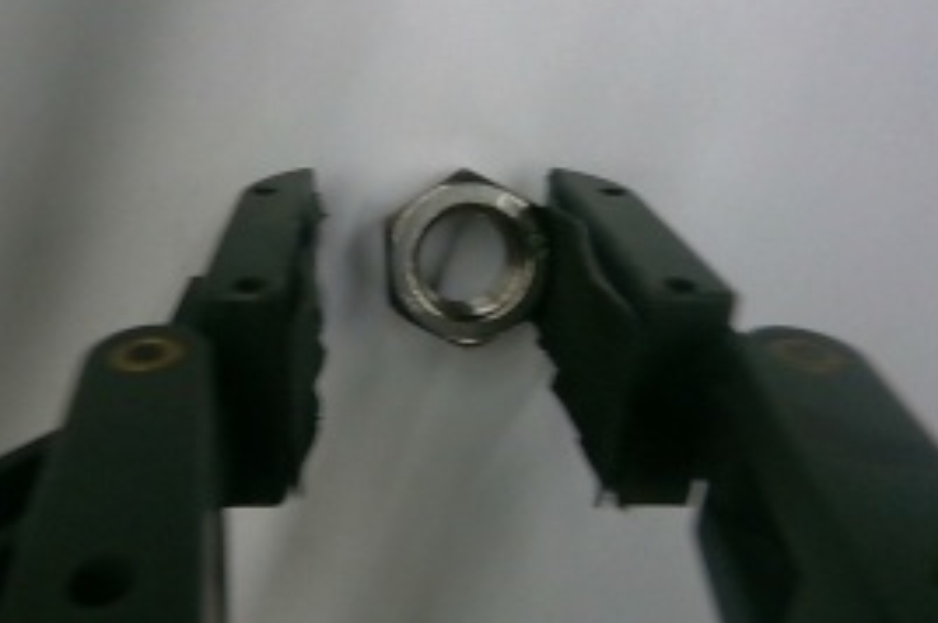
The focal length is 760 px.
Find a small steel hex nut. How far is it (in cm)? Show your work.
Pixel: (467, 323)
Endpoints: (389, 220), (536, 294)
Size in pixels = √((536 − 389)² + (294 − 220)²) = 165 px
Actual size ≈ 2.1 cm
Distance = focal length × actual size / size in pixels = 760 × 2.1 / 165 = 9.7 cm
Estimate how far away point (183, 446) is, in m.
0.061
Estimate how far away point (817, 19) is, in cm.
11.0
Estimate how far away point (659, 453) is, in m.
0.078
